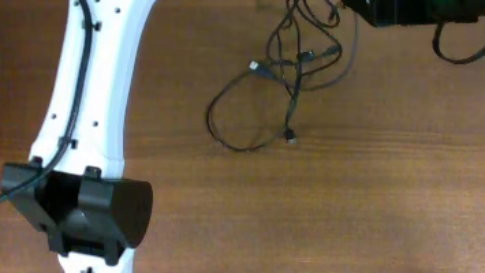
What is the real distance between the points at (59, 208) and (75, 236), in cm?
3.2
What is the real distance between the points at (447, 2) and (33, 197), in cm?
38.5
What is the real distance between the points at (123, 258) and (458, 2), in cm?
38.3
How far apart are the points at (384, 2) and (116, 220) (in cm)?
30.9
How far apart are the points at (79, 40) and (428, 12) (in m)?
0.311
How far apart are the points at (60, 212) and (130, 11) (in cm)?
18.7
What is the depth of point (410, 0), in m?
0.572
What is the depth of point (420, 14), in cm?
58.1
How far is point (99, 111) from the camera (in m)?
0.493
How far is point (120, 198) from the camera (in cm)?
50.3
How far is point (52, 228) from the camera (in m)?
0.553
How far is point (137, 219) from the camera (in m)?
0.556
